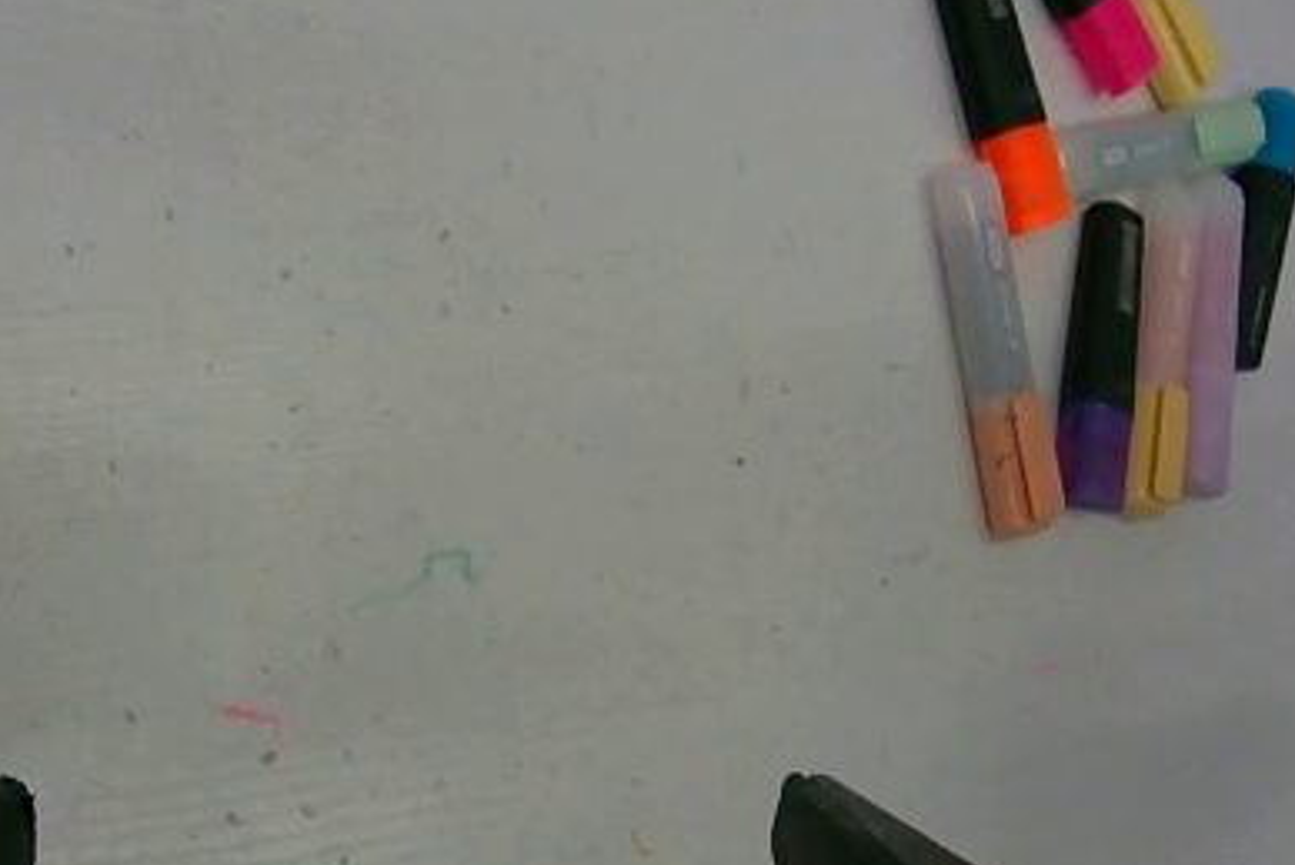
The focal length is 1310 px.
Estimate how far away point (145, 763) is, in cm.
28.5
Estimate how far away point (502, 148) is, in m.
0.33
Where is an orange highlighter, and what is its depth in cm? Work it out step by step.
Position in the image: (1009, 415)
Endpoints: (965, 166), (1029, 531)
Size in pixels = √((1029 − 965)² + (531 − 166)²) = 371 px
Real size ≈ 11.7 cm
Distance from the camera = focal length × real size / size in pixels = 1310 × 11.7 / 371 = 41.3 cm
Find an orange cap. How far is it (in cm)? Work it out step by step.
Position in the image: (1022, 151)
Endpoints: (1011, 133), (1046, 226)
Size in pixels = √((1046 − 1011)² + (226 − 133)²) = 99 px
Real size ≈ 3.2 cm
Distance from the camera = focal length × real size / size in pixels = 1310 × 3.2 / 99 = 42.3 cm
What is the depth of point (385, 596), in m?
0.31
